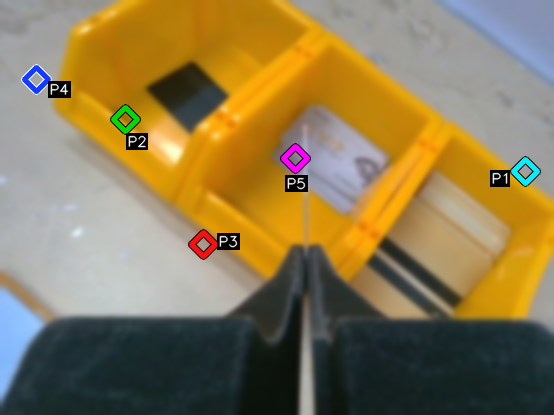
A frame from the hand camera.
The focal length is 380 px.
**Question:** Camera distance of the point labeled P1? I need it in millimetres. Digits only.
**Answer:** 378

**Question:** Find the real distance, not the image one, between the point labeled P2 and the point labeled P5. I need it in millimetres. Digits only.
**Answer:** 148

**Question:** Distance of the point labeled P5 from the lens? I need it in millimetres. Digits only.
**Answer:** 330

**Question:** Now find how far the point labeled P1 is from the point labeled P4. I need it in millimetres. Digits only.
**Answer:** 476

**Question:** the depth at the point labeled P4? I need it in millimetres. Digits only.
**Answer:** 337

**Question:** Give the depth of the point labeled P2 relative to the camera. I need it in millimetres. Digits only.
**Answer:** 329

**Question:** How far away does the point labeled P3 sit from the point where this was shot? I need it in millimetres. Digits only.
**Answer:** 303

